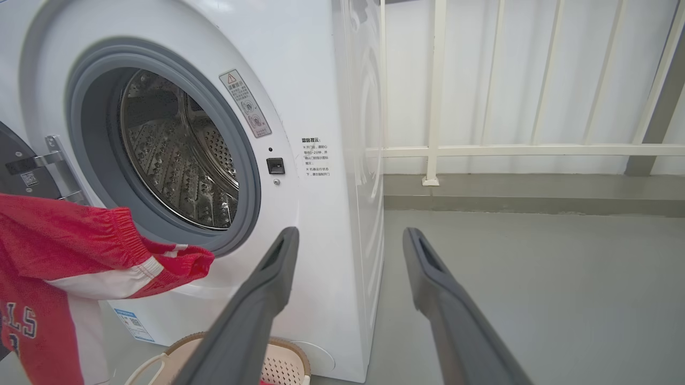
**What's the distance to point (126, 90) from the camera position? (Unit: centimetres) A rough figure will do.**
43

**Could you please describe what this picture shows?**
A gripper faces a white front-loading washing machine with its door open, with a red and white garment hanging in front of it and a pale railing in the background.

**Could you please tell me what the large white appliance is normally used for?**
Washing clothes.

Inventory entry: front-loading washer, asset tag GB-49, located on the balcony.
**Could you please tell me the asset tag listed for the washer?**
The asset tag listed for the washer is GB-49.

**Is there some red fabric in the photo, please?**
Yes, there is.

